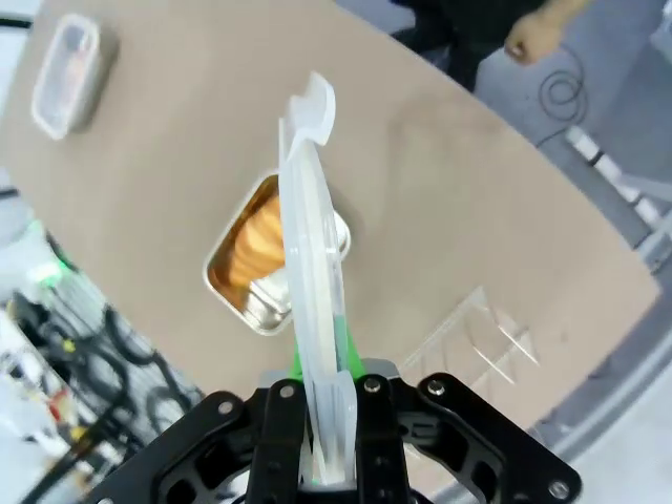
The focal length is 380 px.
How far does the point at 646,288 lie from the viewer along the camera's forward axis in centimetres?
37.6

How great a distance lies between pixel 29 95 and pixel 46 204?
0.813ft

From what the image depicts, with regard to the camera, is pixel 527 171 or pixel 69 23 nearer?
pixel 527 171

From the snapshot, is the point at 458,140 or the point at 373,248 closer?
the point at 458,140

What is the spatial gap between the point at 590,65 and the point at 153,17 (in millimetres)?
1323

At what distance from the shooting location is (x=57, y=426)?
0.943 m

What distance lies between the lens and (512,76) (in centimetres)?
109.4

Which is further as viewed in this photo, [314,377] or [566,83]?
[566,83]

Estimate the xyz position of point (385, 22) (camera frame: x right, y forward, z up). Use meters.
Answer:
(0.167, 1.111, 0.801)

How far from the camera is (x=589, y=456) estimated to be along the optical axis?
1246 millimetres

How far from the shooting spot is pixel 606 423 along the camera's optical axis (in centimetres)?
126.8

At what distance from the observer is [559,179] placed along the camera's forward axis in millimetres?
381

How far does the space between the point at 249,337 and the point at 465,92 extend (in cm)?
43.7

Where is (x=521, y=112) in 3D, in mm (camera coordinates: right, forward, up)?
(623, 1121, 497)

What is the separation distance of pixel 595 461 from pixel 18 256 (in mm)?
2121

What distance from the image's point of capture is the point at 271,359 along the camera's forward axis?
21.52 inches

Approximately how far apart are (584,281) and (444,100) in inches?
10.81

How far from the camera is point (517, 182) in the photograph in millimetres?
396

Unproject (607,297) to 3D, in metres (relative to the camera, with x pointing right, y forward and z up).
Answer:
(0.340, 0.395, -0.046)

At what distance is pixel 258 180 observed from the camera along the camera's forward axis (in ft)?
1.570

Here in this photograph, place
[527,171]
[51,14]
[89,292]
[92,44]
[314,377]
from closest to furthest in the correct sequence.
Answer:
[314,377] < [527,171] < [92,44] < [51,14] < [89,292]

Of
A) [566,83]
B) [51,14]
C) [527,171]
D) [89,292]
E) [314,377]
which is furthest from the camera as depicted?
[566,83]

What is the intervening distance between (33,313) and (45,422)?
0.366 m
